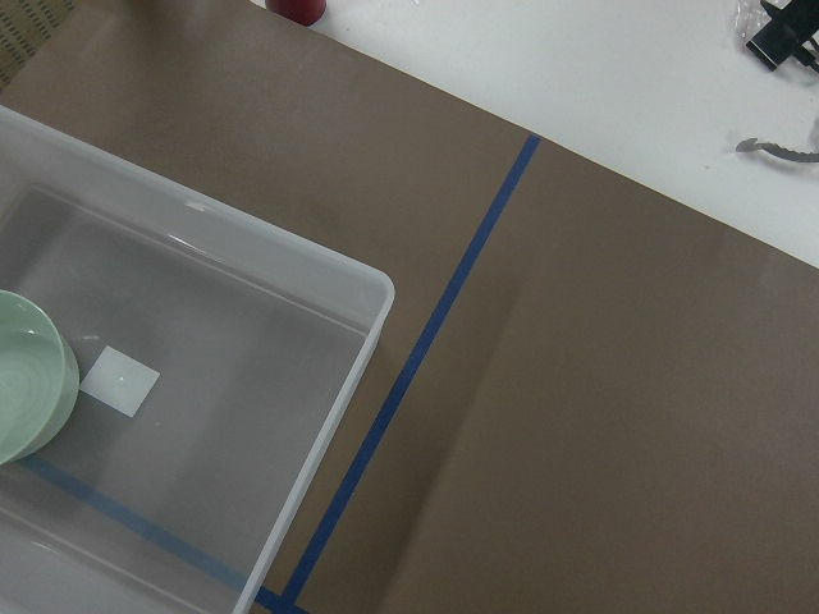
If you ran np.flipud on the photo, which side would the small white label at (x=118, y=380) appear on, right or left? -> left
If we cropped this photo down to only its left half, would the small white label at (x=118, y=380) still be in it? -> yes
